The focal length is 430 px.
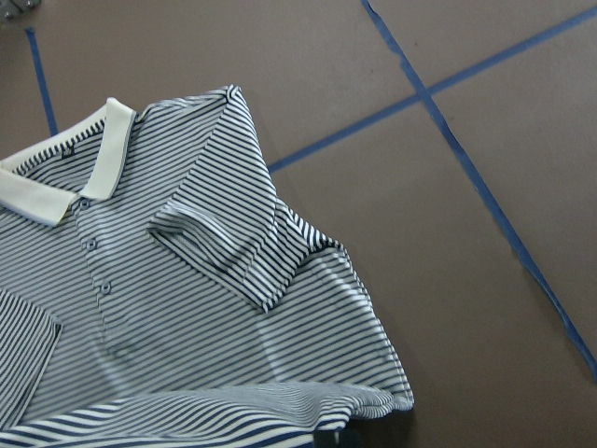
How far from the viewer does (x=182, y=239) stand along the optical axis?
44.3cm

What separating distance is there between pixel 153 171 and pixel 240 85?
0.137 metres

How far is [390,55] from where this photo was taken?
464 millimetres

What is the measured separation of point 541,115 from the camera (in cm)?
41.4

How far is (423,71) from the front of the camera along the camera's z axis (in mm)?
451

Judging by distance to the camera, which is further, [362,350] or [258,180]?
[258,180]

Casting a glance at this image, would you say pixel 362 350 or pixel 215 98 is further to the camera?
pixel 215 98

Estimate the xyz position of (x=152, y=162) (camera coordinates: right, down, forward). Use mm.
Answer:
(-164, -66, 480)

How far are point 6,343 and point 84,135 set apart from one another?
0.240 m

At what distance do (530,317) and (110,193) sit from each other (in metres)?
0.431

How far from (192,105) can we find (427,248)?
302mm

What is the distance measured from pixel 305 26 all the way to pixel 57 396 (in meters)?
0.469

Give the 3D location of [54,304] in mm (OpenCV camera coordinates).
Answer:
(-256, 86, 449)

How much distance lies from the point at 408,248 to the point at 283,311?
0.131 meters

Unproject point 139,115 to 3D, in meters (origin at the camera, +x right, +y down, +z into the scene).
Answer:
(-0.184, -0.124, 0.497)

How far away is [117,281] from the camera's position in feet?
1.447

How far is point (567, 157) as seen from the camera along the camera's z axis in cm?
39.8

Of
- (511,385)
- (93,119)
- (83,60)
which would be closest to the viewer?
(511,385)

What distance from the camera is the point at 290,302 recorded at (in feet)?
1.342

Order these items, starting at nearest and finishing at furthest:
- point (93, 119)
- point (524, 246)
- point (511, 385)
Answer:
1. point (511, 385)
2. point (524, 246)
3. point (93, 119)

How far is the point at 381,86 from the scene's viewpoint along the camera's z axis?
17.93 inches

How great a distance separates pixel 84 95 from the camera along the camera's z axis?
528 millimetres
